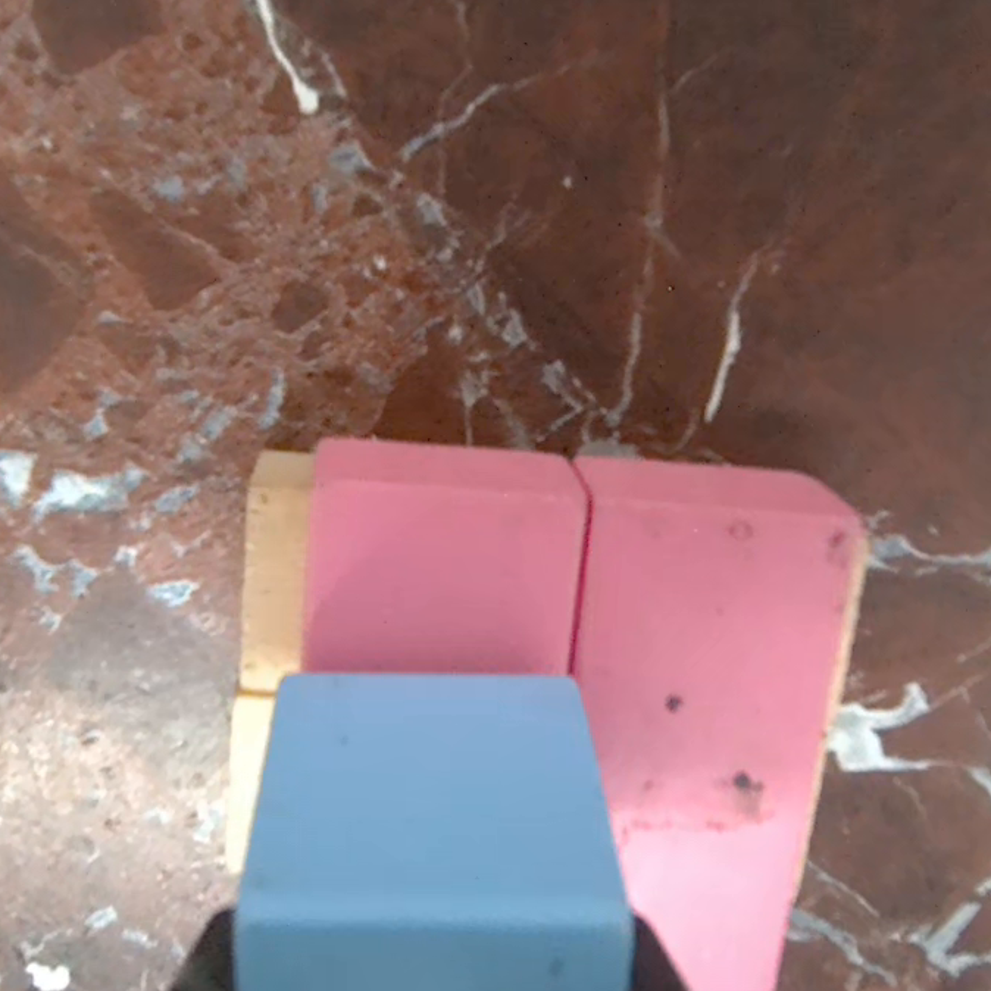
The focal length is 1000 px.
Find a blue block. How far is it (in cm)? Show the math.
Location: (437, 929)
Opposite edges: (235, 934), (632, 938)
Size in pixels = √((632 − 235)² + (938 − 934)²) = 397 px
Physical size ≈ 3.0 cm
Distance = focal length × physical size ÷ size in pixels = 1000 × 3.0 ÷ 397 = 7.6 cm
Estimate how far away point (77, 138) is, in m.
0.121
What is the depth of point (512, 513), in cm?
10.3
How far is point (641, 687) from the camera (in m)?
0.107
